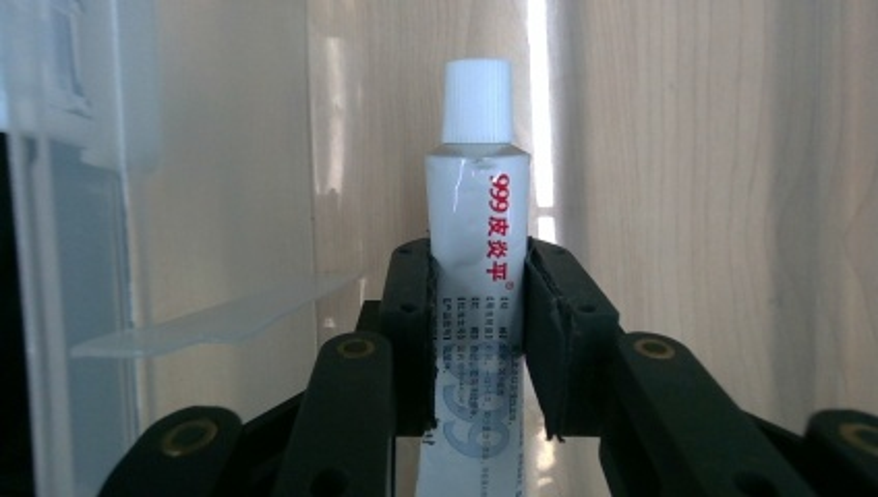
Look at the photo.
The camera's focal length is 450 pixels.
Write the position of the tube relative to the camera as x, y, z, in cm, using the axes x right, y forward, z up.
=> [0.7, 8.5, 1.5]
